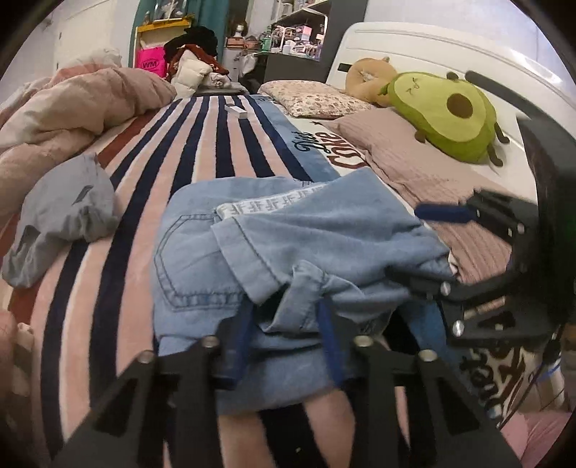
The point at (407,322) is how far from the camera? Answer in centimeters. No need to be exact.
19 centimeters.
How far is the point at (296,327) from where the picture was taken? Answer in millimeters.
115 millimeters.
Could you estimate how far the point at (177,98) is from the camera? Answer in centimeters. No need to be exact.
128 centimeters.
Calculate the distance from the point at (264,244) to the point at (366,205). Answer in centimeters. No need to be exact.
10 centimeters.
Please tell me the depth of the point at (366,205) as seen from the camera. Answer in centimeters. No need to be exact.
19 centimeters.
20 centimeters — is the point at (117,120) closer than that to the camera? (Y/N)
N.
